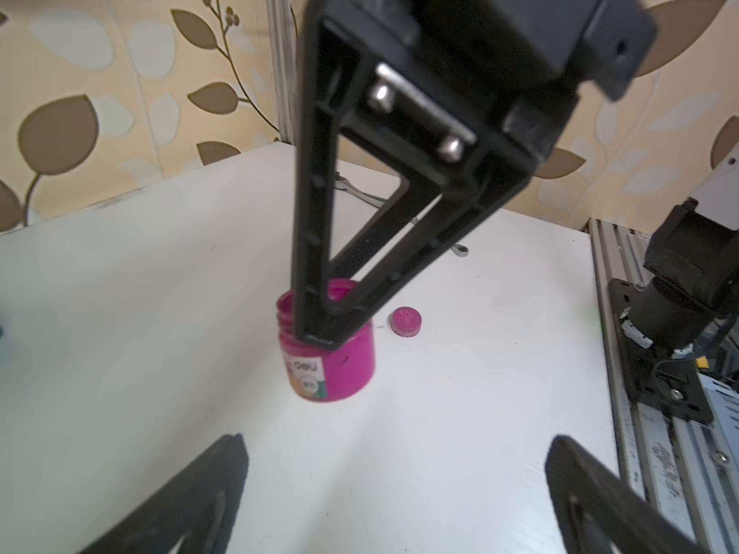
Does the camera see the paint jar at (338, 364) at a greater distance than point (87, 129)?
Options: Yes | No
No
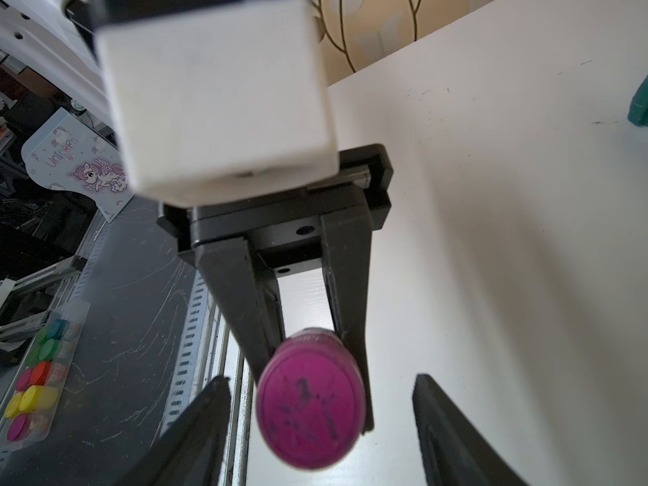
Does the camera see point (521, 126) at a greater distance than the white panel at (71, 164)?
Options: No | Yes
No
